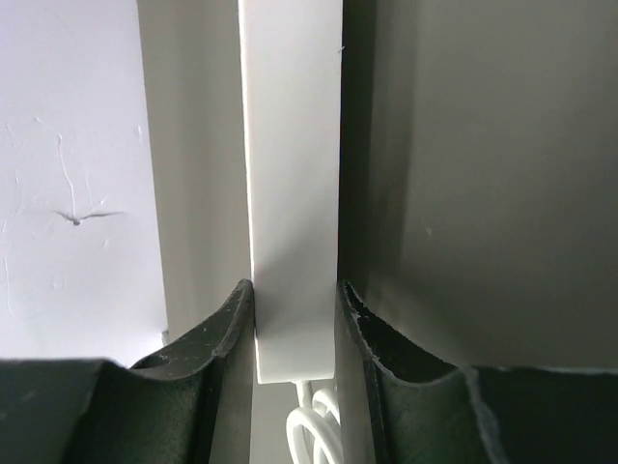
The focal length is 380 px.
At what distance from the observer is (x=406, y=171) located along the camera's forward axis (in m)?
0.125

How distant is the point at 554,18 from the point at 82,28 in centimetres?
58.8

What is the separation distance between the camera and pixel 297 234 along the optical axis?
0.434ft

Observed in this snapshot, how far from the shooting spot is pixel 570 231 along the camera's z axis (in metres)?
0.085

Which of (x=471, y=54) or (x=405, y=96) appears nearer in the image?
(x=471, y=54)

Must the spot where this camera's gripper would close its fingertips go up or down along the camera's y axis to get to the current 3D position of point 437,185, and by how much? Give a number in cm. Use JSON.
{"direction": "up", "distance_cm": 3.5}

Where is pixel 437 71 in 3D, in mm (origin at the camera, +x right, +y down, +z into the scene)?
(37, -47, 108)

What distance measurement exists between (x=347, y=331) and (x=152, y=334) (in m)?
0.740

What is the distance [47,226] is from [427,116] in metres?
0.634

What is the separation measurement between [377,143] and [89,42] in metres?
0.538

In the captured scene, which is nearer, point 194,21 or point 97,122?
point 194,21

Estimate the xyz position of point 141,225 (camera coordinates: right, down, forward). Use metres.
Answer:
(-0.287, -0.016, 0.645)

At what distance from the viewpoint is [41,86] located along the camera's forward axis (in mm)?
498

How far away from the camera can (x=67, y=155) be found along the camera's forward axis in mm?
546

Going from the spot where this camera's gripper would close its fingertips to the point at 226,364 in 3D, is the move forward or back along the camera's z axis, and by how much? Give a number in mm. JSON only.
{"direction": "back", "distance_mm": 70}

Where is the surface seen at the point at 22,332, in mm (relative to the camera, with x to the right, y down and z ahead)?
(-475, 161, 620)

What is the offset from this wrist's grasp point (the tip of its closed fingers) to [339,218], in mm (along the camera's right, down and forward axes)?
(17, -27, 14)

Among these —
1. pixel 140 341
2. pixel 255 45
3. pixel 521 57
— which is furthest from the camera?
pixel 140 341

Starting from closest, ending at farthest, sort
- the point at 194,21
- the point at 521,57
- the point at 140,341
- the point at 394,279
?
the point at 521,57
the point at 394,279
the point at 194,21
the point at 140,341

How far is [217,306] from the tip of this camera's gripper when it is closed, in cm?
23.2

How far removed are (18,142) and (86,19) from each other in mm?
189

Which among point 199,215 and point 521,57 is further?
point 199,215

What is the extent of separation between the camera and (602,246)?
80mm

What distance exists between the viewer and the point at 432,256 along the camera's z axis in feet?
0.399

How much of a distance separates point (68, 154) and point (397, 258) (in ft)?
1.888

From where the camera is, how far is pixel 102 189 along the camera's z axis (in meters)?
0.590

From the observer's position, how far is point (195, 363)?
7.1 cm
